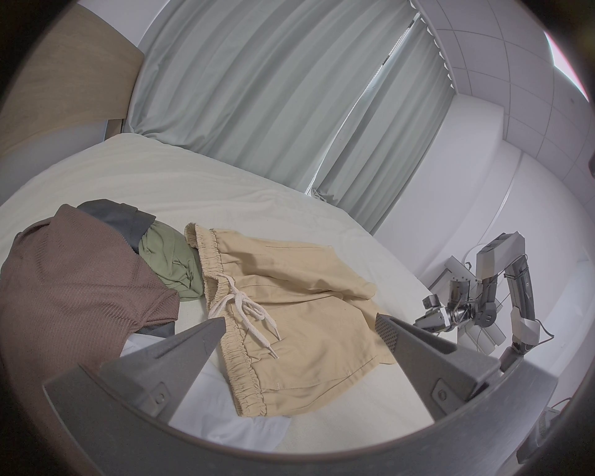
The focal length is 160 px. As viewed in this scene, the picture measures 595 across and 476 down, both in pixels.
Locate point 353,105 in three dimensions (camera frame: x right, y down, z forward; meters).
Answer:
(0.456, -1.076, 1.031)

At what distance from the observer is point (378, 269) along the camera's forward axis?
0.69 meters

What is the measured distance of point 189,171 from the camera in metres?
0.54

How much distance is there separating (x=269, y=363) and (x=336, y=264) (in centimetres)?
38.7

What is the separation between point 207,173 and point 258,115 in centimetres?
59.0

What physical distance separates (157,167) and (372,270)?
3.034 feet

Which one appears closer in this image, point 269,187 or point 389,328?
point 389,328

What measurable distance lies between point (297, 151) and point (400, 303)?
1169mm

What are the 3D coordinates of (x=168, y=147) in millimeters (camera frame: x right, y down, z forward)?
(-709, -501, 664)

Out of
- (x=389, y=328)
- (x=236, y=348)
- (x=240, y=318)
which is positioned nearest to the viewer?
(x=389, y=328)

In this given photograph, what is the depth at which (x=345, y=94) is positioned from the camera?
37.48 inches

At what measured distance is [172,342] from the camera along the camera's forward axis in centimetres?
4.9

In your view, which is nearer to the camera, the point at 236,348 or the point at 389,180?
the point at 236,348

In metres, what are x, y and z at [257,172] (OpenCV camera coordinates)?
(-0.297, -0.494, 1.129)

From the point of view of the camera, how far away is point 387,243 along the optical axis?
2103 millimetres

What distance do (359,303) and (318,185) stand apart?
4.109 ft

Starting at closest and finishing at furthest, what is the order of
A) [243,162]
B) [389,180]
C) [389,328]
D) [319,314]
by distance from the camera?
[389,328], [319,314], [243,162], [389,180]

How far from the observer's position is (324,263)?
477mm

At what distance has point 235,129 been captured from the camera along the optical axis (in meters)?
0.87

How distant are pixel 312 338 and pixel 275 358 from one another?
0.09 metres

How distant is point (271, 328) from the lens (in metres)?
0.22

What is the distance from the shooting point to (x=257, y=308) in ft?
0.72

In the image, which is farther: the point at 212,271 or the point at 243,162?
the point at 243,162
